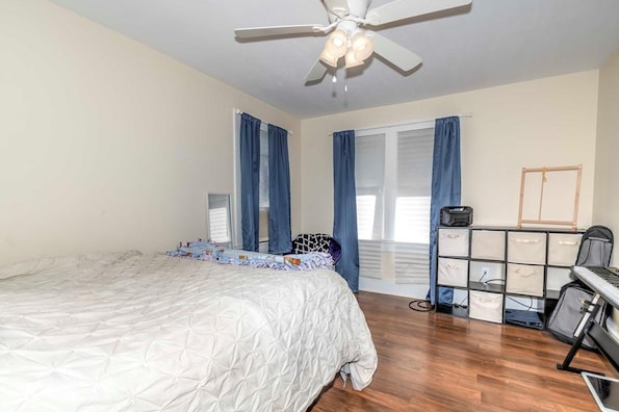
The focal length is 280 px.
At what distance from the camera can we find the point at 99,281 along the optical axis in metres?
1.52

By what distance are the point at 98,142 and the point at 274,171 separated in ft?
6.45

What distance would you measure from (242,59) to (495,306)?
348cm

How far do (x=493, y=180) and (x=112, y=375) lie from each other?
373 cm

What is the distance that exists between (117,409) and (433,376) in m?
2.01

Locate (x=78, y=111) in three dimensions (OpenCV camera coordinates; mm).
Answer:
(-1602, -651, 1959)

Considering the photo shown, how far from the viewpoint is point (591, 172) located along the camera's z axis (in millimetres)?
2874

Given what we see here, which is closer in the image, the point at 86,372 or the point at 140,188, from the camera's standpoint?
the point at 86,372

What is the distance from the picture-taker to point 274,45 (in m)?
2.33

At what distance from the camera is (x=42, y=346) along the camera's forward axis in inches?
31.2

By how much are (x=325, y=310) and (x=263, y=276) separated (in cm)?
39

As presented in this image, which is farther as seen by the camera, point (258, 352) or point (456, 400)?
point (456, 400)

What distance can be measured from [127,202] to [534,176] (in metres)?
3.99

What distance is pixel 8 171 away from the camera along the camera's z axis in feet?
5.42

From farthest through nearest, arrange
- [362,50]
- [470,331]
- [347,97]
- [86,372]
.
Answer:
[347,97] → [470,331] → [362,50] → [86,372]

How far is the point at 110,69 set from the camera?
214 cm

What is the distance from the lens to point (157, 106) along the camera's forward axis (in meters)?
2.47

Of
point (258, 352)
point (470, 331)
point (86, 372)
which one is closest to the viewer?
point (86, 372)

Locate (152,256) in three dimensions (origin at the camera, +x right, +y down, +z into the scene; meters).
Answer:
(-1.19, 0.38, 2.14)

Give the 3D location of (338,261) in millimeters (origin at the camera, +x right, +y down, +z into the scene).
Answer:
(405, 780, 3935)

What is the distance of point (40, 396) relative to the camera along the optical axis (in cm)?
65

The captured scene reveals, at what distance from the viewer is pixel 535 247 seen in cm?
281
